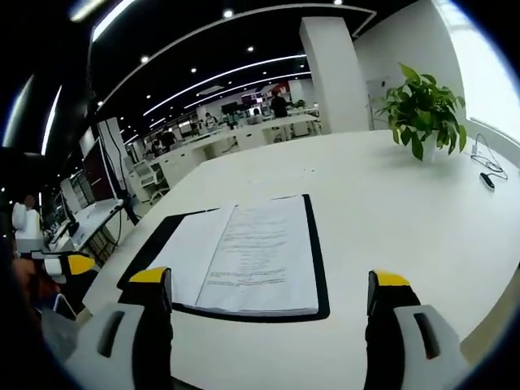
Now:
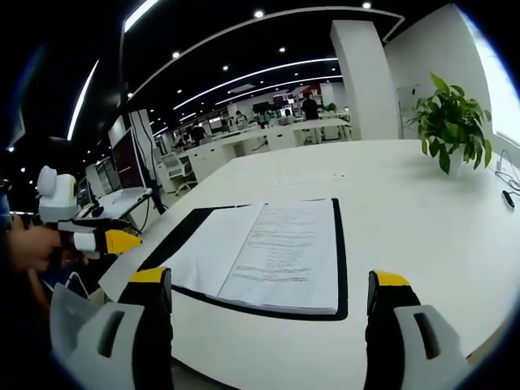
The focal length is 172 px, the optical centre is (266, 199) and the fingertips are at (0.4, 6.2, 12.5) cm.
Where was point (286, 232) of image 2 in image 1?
[258, 233]
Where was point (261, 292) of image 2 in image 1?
[238, 297]
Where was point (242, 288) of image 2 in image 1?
[219, 295]
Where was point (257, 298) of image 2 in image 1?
[234, 304]
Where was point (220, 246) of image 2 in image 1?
[193, 253]
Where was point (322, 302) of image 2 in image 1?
[301, 303]
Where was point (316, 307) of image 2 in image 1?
[295, 308]
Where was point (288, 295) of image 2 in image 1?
[266, 298]
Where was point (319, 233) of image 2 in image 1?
[292, 231]
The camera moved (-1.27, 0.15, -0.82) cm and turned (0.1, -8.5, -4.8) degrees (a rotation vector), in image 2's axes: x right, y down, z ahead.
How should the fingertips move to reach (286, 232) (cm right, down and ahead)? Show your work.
Same point in image 1: (258, 233)
Lens distortion: small
With the camera's turn undone = (258, 233) rotated by (-0.1, 8.5, 4.8) degrees = (281, 234)
Disparity in x = 281 - 286 = -5 px, too small to triangulate
Estimated depth ≈ 35.0 cm
Right of the camera ≈ 4.1 cm
Down from the camera ≈ 6.9 cm
Offset = (right, down, depth) - fingertips = (4.1, 6.9, 35.0) - (0.4, 6.2, 12.5) = (3.7, 0.7, 22.5) cm
Is that point where the fingertips would close? no
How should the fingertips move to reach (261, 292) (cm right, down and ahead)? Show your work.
Same point in image 1: (238, 297)
Lens distortion: too large to triangulate
Estimated depth ≈ 23.3 cm
Right of the camera ≈ -0.8 cm
Down from the camera ≈ 14.0 cm
Offset = (right, down, depth) - fingertips = (-0.8, 14.0, 23.3) - (0.4, 6.2, 12.5) = (-1.2, 7.8, 10.8) cm
Is that point where the fingertips would close? no
